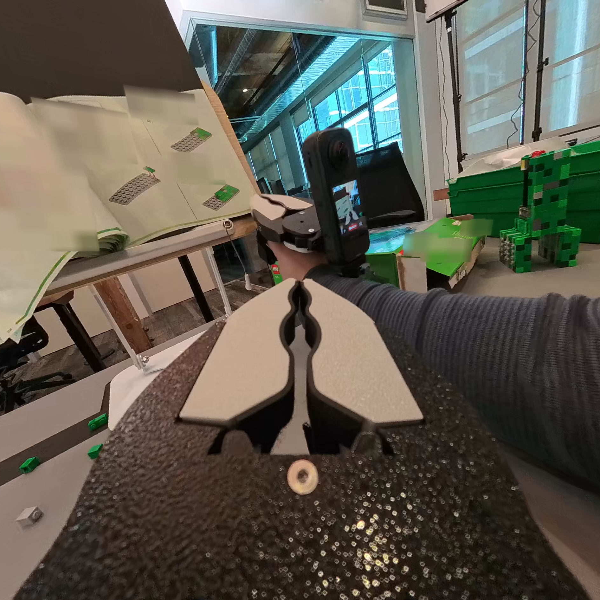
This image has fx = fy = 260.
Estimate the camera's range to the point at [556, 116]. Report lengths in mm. 2836 mm.
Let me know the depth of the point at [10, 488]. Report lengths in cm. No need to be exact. 23 cm.
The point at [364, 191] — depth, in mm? 1285 mm.
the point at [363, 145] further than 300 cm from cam Yes.
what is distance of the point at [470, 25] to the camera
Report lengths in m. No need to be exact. 3.11 m.
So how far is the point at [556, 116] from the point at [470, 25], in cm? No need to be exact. 155 cm.
